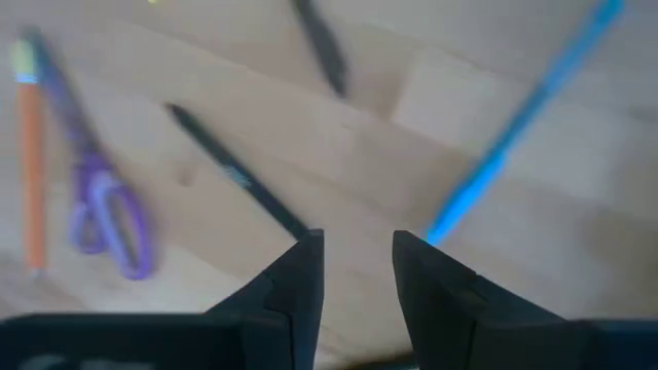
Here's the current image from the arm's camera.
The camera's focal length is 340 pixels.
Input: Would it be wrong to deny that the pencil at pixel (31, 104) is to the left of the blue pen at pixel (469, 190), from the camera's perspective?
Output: yes
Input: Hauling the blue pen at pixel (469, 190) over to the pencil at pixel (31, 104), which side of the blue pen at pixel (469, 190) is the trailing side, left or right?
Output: right
